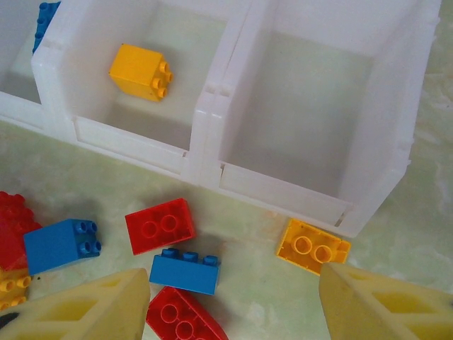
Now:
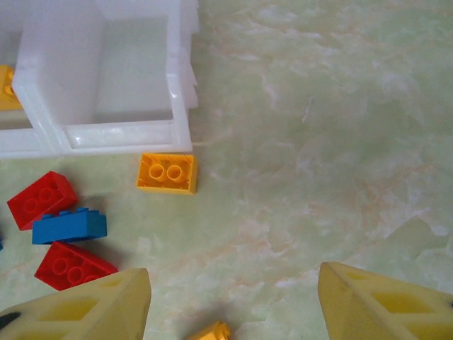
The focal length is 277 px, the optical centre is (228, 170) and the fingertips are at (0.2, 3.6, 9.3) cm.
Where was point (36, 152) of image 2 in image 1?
[175, 174]
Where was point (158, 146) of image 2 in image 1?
[317, 221]
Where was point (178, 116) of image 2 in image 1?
[367, 207]
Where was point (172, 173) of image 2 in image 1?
[320, 254]
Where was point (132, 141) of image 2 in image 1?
[291, 206]
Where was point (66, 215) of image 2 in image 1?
[194, 263]
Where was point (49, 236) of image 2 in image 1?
[170, 279]
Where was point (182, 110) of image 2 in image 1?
[378, 205]
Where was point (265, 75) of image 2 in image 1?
[441, 165]
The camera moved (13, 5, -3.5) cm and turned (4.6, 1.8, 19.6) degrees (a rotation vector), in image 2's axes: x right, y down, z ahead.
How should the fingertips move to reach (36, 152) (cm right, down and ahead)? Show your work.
In image 1: (175, 174)
Lens distortion: small
With the camera's turn undone = (175, 174) rotated by (-4.6, -1.8, -19.6) degrees = (174, 215)
Disparity in x = 174 - 36 = 138 px
Pixels from centre = 174 - 228 = -54 px
Depth = (focal length × move right - pixels from centre × move ahead) / disparity = (277 × 13 - (-54) × (-3.5)) / 138 = (3601 - 189) / 138 = 3412 / 138 = 24.7 cm
Right of the camera ≈ -17.4 cm
Down from the camera ≈ -1.6 cm
Offset = (right, down, depth) - fingertips = (-17.4, -1.6, 24.7) - (0.2, 3.6, 9.3) = (-17.6, -5.2, 15.4) cm
Would closing now pinch that exact spot? no
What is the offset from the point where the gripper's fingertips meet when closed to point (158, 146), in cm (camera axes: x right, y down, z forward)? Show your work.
In image 1: (317, 221)
Lens distortion: small
With the camera's turn undone = (317, 221) rotated by (-4.6, -1.8, -19.6) degrees = (324, 212)
Disparity in x = 324 - 158 = 166 px
Pixels from centre = 324 - 228 = 96 px
Depth = (focal length × move right - pixels from centre × move ahead) / disparity = (277 × 13 - 96 × (-3.5)) / 166 = (3601 - (-336)) / 166 = 3937 / 166 = 23.7 cm
Right of the camera = (x - centre x) × depth / focal length = (158 - 228) × 23.7 / 277 = -6.0 cm
Down from the camera = (y - centre y) × depth / focal length = (146 - 170) × 23.7 / 277 = -2.1 cm
Offset = (right, down, depth) - fingertips = (-6.0, -2.1, 23.7) - (0.2, 3.6, 9.3) = (-6.2, -5.7, 14.4) cm
Would closing now pinch that exact spot? no
